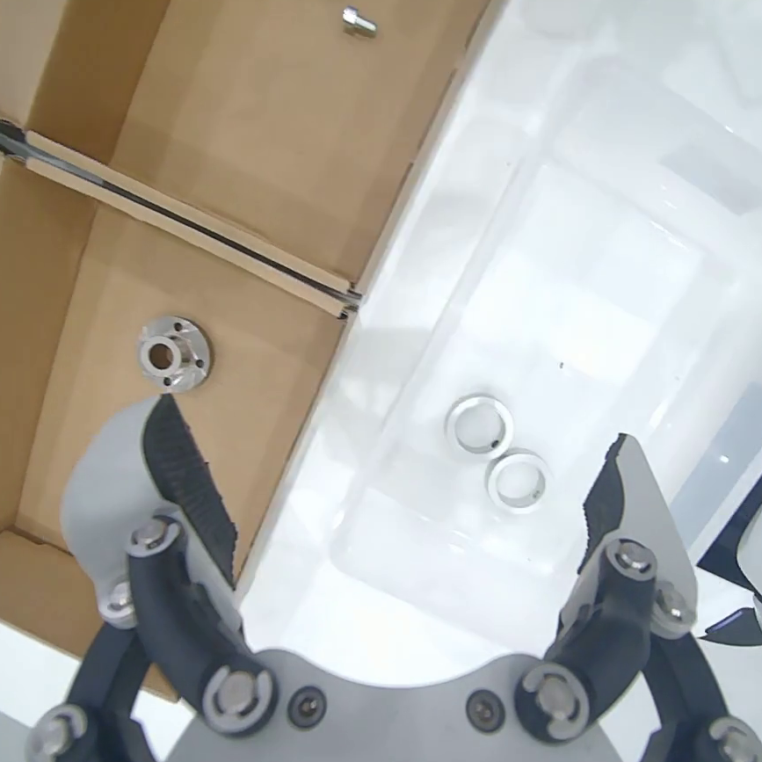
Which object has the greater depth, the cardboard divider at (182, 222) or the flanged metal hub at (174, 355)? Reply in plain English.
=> Between the cardboard divider at (182, 222) and the flanged metal hub at (174, 355), the object deeper in the scene is the flanged metal hub.
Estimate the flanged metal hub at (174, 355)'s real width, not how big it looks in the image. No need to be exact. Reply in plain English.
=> Side to side, the width of the flanged metal hub at (174, 355) is about 5 centimeters.
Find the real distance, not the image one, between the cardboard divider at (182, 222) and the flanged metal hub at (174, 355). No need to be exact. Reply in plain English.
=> The flanged metal hub at (174, 355) lies at a distance from the cardboard divider at (182, 222) of about 9 centimeters.
